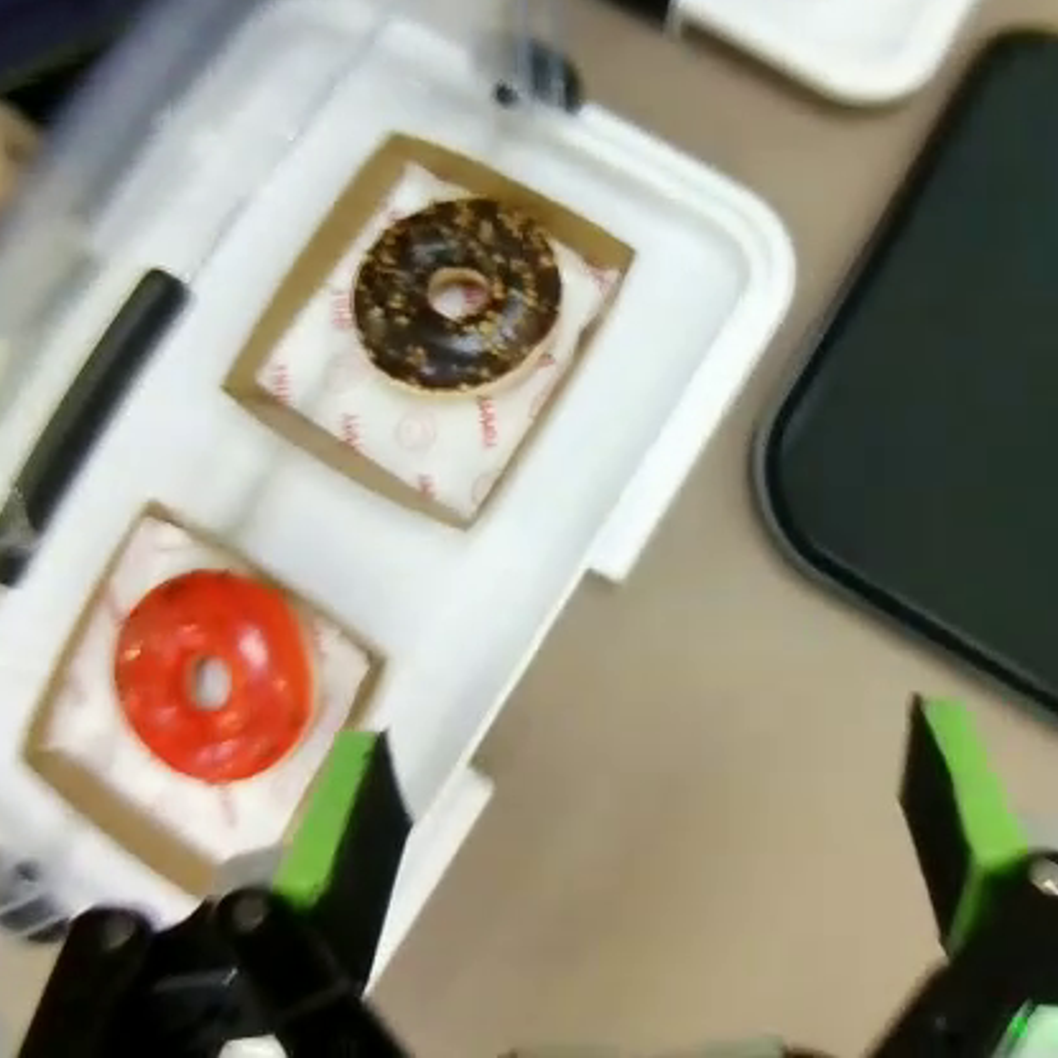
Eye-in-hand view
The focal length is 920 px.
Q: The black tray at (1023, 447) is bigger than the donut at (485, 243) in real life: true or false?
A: true
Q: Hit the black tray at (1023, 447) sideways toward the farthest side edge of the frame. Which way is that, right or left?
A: left
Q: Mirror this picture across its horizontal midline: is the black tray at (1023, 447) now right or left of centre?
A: right
